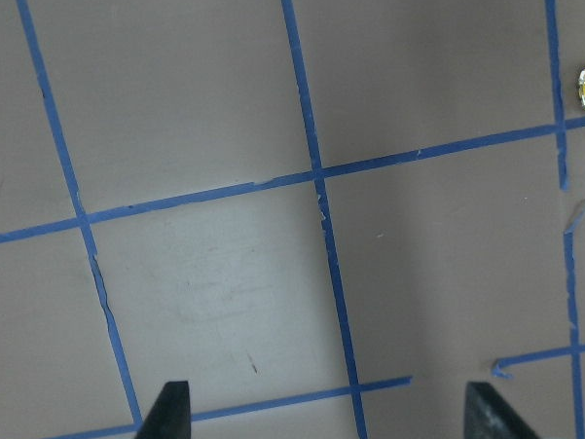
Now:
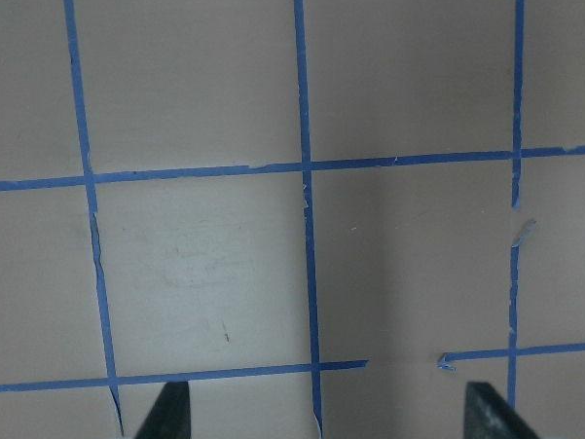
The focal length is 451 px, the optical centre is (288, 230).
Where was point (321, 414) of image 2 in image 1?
[367, 437]
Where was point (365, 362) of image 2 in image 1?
[409, 378]
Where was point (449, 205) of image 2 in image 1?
[486, 196]
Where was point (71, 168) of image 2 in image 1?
[62, 211]
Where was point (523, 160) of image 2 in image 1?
[568, 132]
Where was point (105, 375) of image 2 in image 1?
[131, 421]
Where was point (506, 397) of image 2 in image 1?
[572, 398]
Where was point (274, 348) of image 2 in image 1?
[307, 375]
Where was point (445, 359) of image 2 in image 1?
[499, 366]
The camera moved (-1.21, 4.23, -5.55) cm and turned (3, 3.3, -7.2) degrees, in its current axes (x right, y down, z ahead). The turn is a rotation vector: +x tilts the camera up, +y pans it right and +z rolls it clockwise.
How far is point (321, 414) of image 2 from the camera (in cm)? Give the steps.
Match in image 1: (367, 437)
Lens distortion: small
With the camera's turn undone = (367, 437) rotated by (-3, -3.3, 7.2) degrees = (314, 472)
Disparity in y = 472 - 414 = 58 px
Pixels from centre = 472 - 230 = 242 px
Depth = (focal length * move down - pixels from centre * move ahead) / disparity = (451 * 4.23 - 242 * (-5.55)) / 58 = (1907.73 - (-1343.1)) / 58 = 3250.83 / 58 = 56.0 cm
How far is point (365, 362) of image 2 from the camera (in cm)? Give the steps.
Match in image 1: (409, 378)
Lens distortion: small
With the camera's turn undone = (409, 378) rotated by (-3, -3.3, 7.2) degrees = (363, 415)
Disparity in y = 415 - 362 = 53 px
Pixels from centre = 415 - 230 = 185 px
Depth = (focal length * move down - pixels from centre * move ahead) / disparity = (451 * 4.23 - 185 * (-5.55)) / 53 = (1907.73 - (-1026.75)) / 53 = 2934.48 / 53 = 55.4 cm
